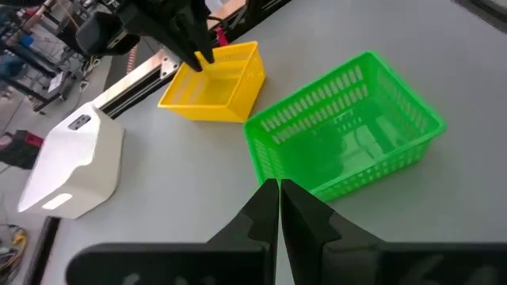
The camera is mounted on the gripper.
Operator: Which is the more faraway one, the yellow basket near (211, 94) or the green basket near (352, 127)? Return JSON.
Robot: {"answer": "yellow basket"}
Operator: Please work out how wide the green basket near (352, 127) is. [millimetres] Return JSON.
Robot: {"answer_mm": 146}
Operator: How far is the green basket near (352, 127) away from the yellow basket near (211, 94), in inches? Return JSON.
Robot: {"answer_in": 10.1}
